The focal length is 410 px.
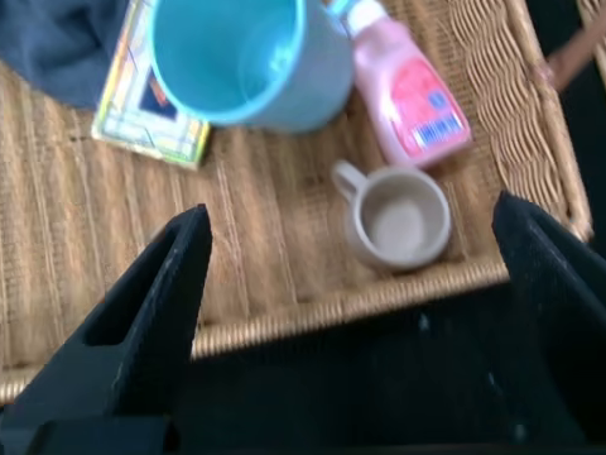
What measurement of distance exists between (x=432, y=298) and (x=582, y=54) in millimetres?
159

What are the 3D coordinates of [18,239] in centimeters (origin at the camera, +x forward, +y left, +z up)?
(25.7, 17.5, -0.7)

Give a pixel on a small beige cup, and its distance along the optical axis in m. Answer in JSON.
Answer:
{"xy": [400, 221], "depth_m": 0.236}

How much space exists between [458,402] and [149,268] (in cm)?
23.2

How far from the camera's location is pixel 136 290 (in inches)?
3.50

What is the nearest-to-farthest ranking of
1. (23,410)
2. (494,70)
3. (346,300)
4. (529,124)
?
(23,410) → (346,300) → (529,124) → (494,70)

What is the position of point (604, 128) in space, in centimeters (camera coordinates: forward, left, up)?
(28.3, -21.8, 7.2)

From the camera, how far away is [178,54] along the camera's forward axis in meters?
0.194

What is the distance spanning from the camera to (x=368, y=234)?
23.3 centimetres

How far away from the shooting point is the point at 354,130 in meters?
0.270

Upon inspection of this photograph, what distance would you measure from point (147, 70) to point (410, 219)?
0.174 meters

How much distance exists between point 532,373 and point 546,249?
8.10 inches

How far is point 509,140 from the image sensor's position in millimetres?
248

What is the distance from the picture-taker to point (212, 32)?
204mm

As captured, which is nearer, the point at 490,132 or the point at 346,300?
the point at 346,300

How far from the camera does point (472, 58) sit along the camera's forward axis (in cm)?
26.5

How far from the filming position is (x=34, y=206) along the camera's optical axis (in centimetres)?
26.0

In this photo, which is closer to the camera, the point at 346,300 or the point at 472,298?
the point at 346,300
